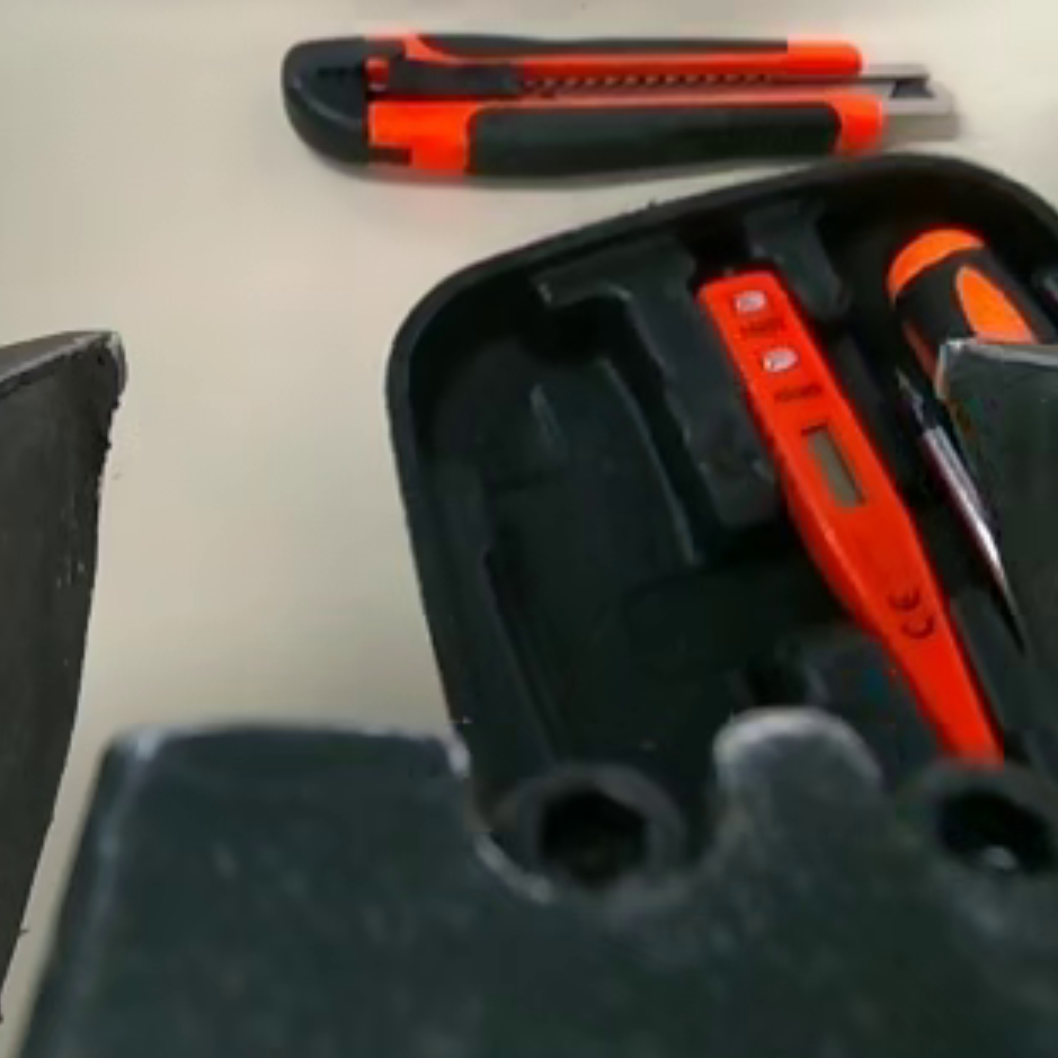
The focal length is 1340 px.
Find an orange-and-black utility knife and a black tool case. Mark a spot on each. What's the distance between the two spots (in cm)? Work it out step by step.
Orange-and-black utility knife: pixel (451, 106), depth ≈ 30.1 cm
Black tool case: pixel (623, 596), depth ≈ 24.0 cm
Offset across the image ≈ 10.3 cm
Depth offset = 30.1 − 24.0 = 6.1 cm
Total distance = √(offset across the image² + depth offset²) = √(10.3² + 6.1²) = 12.0 cm
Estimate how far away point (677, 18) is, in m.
0.334
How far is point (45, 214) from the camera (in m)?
0.302
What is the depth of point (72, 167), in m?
0.311
